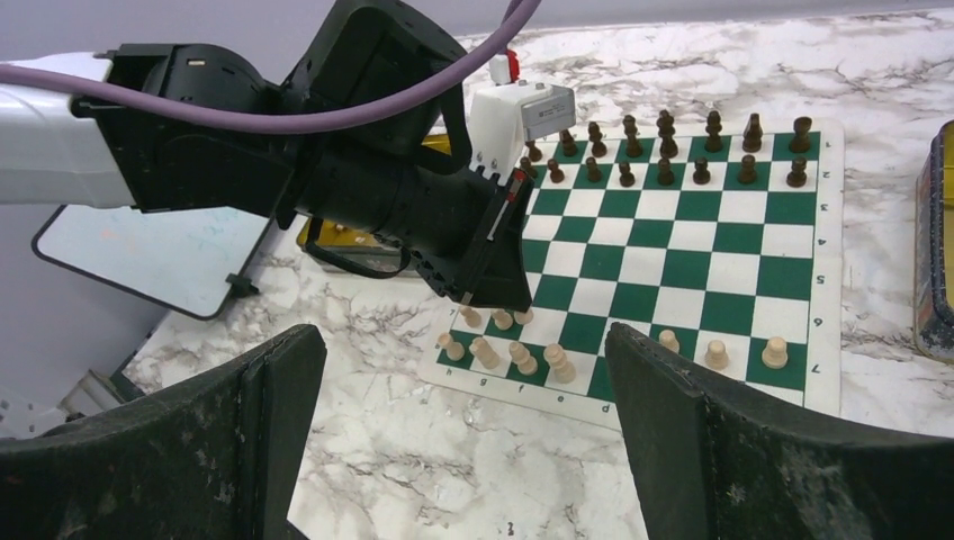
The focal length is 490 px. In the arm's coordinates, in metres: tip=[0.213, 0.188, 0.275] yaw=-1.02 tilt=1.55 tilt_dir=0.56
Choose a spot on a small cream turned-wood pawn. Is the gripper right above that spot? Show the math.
Small cream turned-wood pawn: at (524, 362)
Where the gripper would land: (611, 517)
Gap right in the picture ~ -0.049 m
Gap up in the picture ~ 0.118 m
Picture right, in the arm's axes = (cos(yaw), sin(yaw)) = (cos(-1.02), sin(-1.02)) = (0.523, -0.852)
Picture up, in the arm's axes = (-sin(yaw), cos(yaw)) = (0.852, 0.523)
Move = gap right * picture right + gap up * picture up = -0.049 * (0.523, -0.852) + 0.118 * (0.852, 0.523) = (0.075, 0.103) m
Target = tip + move = (0.213, 0.188) + (0.075, 0.103) = (0.288, 0.291) m
Distance to move = sqrt(0.075**2 + 0.103**2) = 0.127 m
Lined up (within 0.02 m)? 0.127 >= 0.02, so no
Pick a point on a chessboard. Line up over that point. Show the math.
Chessboard: at (684, 225)
Where the gripper would land: (611, 517)
Gap right in the picture ~ 0.107 m
Gap up in the picture ~ 0.236 m
Picture right, in the arm's axes = (cos(yaw), sin(yaw)) = (cos(-1.02), sin(-1.02)) = (0.523, -0.852)
Picture up, in the arm's axes = (-sin(yaw), cos(yaw)) = (0.852, 0.523)
Move = gap right * picture right + gap up * picture up = 0.107 * (0.523, -0.852) + 0.236 * (0.852, 0.523) = (0.257, 0.032) m
Target = tip + move = (0.213, 0.188) + (0.257, 0.032) = (0.470, 0.220) m
Distance to move = sqrt(0.257**2 + 0.032**2) = 0.259 m
Lined up to begin with (within 0.02 m)? 0.259 >= 0.02, so no
